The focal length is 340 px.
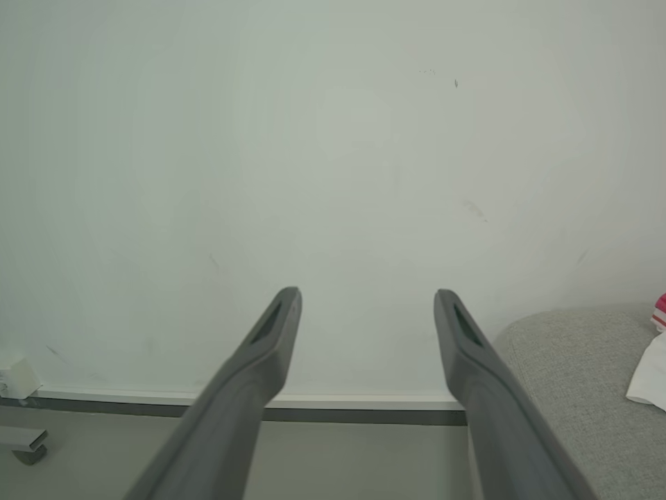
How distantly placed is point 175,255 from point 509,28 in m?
0.607

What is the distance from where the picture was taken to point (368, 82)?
0.454m

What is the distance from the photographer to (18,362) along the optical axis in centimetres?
81.8

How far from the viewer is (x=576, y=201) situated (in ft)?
1.437

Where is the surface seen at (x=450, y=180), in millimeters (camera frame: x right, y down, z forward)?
(165, -99, 470)

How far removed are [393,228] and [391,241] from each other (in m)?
0.022

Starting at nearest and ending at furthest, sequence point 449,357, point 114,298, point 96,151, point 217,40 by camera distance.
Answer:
point 449,357
point 217,40
point 96,151
point 114,298

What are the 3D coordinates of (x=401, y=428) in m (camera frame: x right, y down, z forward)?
(0.137, 0.366, 0.650)

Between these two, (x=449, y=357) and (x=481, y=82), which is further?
(x=481, y=82)

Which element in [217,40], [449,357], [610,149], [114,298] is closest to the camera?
[449,357]

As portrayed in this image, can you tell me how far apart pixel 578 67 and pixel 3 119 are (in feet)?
2.840

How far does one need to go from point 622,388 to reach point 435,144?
1.156ft

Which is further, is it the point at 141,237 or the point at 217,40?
the point at 141,237

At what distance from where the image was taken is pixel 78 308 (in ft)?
2.392

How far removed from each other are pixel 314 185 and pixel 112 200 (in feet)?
1.167

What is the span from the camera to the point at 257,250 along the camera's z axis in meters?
0.584

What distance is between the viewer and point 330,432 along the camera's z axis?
673 millimetres

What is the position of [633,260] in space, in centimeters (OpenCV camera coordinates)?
(44.2, 1.2, 44.4)

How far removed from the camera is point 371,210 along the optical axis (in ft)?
1.685

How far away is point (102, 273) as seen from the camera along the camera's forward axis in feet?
2.225

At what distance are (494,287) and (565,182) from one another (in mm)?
183

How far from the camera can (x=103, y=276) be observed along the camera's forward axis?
68.0cm

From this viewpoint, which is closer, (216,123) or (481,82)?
(481,82)
